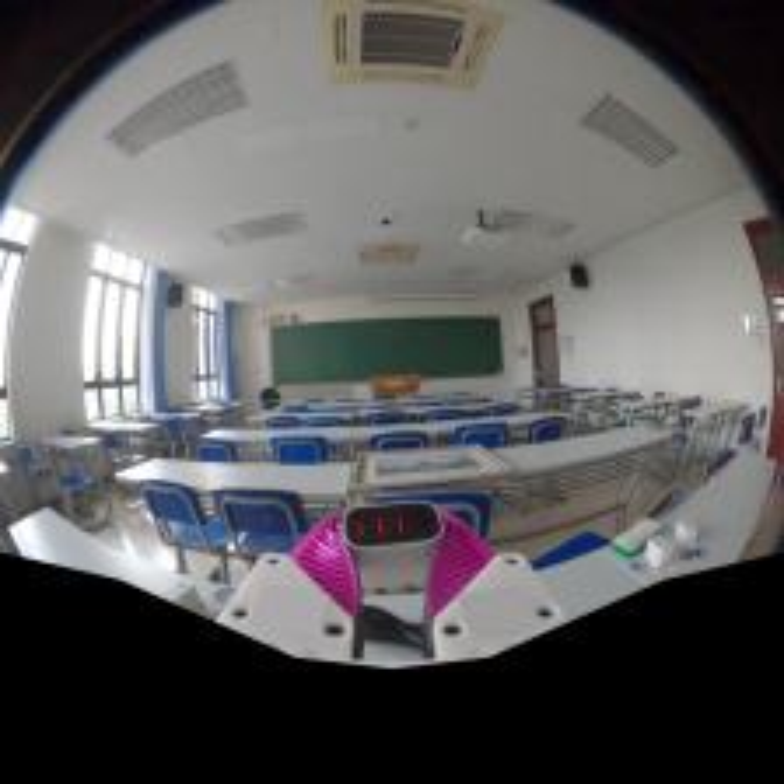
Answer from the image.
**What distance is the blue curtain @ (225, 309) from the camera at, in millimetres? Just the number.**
6159

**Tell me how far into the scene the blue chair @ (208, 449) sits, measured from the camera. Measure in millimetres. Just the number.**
1735

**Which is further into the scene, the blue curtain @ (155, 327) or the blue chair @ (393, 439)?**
blue curtain

